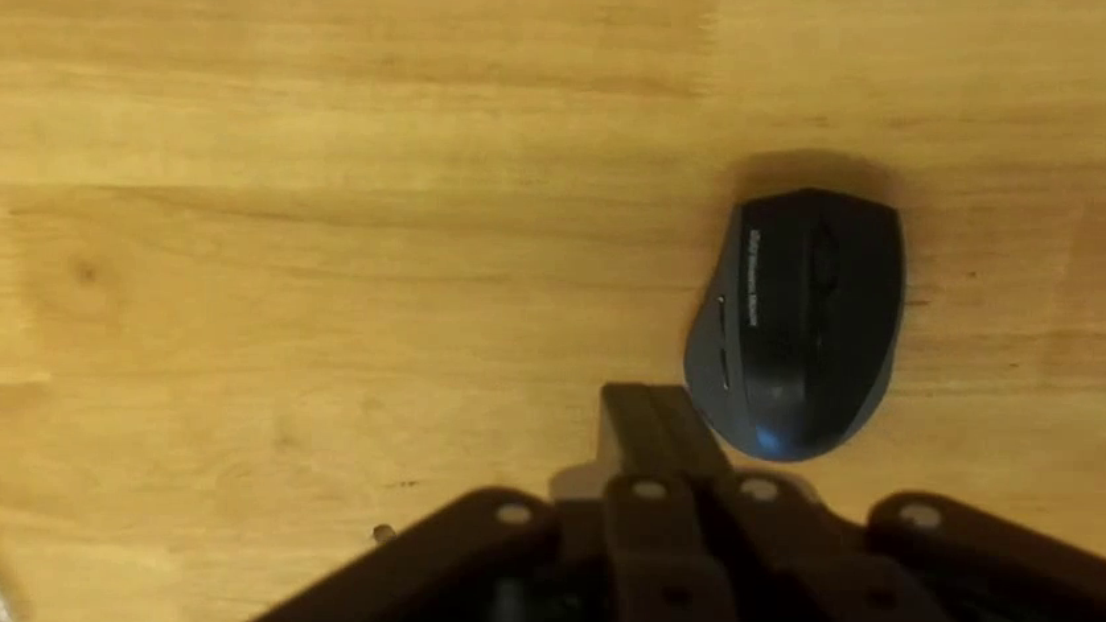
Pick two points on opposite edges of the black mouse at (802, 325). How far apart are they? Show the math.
True size ≈ 6.1 cm
Endpoints: (700, 307), (896, 343)
Size in pixels = √((896 - 700)² + (343 - 307)²) = 199 px
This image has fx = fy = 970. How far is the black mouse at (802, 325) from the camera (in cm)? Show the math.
Distance from the camera = focal length · true size / size in pixels = 970 · 6.1 / 199 = 29.7 cm
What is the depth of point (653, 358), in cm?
34.7
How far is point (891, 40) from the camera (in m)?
0.29
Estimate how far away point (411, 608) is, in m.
0.10
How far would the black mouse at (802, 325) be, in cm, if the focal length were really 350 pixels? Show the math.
Distance from the camera = focal length · true size / size in pixels = 350 · 6.1 / 199 = 10.7 cm
